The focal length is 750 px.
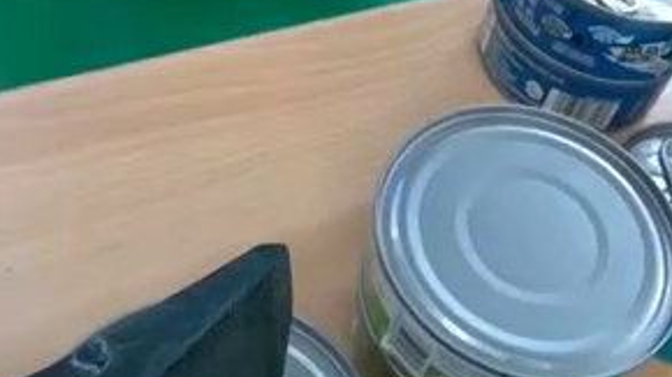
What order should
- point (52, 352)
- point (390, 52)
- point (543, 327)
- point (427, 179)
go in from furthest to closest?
point (390, 52) → point (52, 352) → point (427, 179) → point (543, 327)

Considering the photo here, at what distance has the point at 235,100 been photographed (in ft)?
0.953

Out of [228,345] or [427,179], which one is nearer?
[228,345]

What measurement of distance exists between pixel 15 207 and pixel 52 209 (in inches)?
0.43

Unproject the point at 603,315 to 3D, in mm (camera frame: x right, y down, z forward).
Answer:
(66, 31, 179)

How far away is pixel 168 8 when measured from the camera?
0.515m

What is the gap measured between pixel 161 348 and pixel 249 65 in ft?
0.767

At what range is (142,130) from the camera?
0.278 metres

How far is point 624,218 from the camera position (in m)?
0.198

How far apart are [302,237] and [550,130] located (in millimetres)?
92

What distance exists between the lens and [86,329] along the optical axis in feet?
0.774

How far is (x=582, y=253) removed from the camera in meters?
0.190

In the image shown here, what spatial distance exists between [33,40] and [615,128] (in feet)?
1.175

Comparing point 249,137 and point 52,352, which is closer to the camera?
point 52,352

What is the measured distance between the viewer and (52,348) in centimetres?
23.2

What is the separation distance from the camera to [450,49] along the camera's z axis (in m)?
0.318

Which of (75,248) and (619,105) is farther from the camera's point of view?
(619,105)

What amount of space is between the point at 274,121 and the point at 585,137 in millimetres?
120

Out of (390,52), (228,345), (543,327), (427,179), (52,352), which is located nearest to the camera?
(228,345)

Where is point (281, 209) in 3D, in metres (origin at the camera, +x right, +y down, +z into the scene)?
(-0.017, 0.007, 0.266)

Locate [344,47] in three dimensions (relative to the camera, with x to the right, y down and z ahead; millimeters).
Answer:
(4, -59, 313)

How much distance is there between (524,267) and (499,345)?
0.91 inches

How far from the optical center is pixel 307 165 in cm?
27.7
